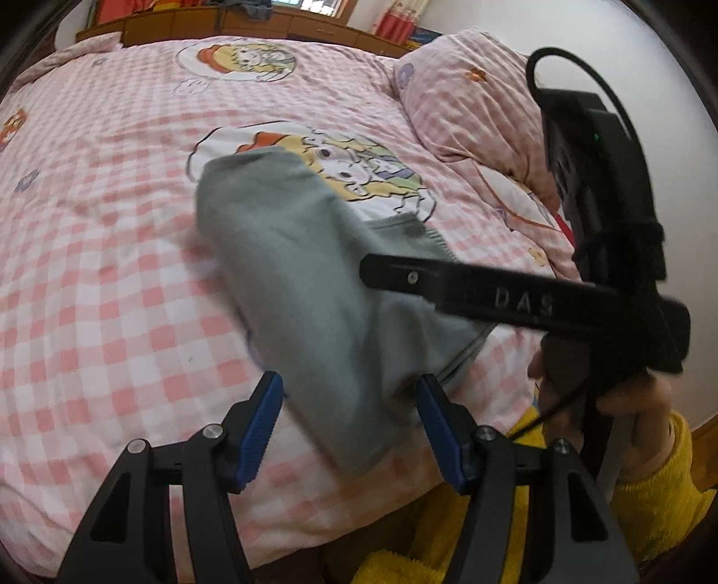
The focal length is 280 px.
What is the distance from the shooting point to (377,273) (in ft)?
0.456

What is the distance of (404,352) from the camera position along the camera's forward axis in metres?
0.158

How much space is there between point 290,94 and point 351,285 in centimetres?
56.2

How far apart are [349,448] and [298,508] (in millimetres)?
52

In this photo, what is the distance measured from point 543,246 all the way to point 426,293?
479 millimetres

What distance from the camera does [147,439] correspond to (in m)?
0.112

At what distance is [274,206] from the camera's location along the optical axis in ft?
0.545

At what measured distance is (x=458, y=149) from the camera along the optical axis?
45.5 centimetres

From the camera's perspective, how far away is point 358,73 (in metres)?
0.666

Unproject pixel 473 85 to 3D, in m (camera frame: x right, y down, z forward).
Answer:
(0.272, -0.480, 0.403)

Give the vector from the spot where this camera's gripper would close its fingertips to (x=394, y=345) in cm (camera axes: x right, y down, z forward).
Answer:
(2.8, -1.2, 3.0)

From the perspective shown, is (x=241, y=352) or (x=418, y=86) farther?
(x=418, y=86)

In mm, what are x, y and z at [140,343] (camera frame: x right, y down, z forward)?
(-132, 23, 138)

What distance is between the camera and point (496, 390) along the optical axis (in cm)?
22.2

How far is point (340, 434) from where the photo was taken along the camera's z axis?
5.64 inches

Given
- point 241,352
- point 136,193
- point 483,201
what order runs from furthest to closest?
point 483,201 > point 136,193 > point 241,352

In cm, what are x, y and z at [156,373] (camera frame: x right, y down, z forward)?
(-11.6, 4.0, 13.4)

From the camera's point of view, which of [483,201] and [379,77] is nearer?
[483,201]

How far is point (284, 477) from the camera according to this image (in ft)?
0.427

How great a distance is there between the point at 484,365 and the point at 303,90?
682 mm

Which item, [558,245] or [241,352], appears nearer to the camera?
[241,352]

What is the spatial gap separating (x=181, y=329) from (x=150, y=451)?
0.108 meters

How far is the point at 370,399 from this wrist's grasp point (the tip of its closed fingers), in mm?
32

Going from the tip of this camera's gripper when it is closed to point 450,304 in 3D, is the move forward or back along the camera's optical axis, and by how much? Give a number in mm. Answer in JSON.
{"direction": "back", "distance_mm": 40}

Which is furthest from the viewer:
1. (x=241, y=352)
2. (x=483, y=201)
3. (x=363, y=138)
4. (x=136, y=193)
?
(x=483, y=201)

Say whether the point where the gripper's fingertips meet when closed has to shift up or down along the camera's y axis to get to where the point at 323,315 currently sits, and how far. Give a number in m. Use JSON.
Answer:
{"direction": "up", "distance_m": 0.030}

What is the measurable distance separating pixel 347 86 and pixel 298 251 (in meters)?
0.742
